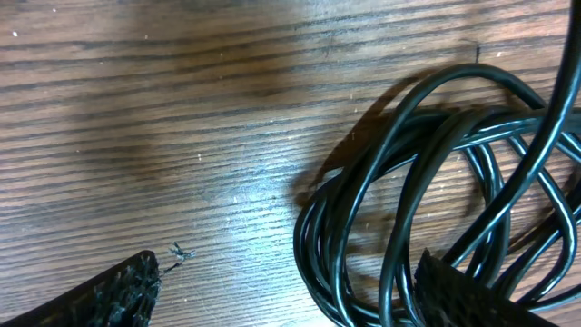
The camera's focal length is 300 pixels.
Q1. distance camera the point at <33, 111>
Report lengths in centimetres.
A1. The point at <33, 111> sits about 9.9 centimetres away.

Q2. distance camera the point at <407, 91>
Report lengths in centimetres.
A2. The point at <407, 91> sits about 10.9 centimetres away.

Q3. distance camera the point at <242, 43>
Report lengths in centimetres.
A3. The point at <242, 43> sits about 9.6 centimetres away.

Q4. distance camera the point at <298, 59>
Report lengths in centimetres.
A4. The point at <298, 59> sits about 10.0 centimetres away.

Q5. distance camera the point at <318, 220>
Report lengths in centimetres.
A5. The point at <318, 220> sits about 11.3 centimetres away.

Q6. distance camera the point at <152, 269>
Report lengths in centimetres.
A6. The point at <152, 269> sits about 9.2 centimetres away.

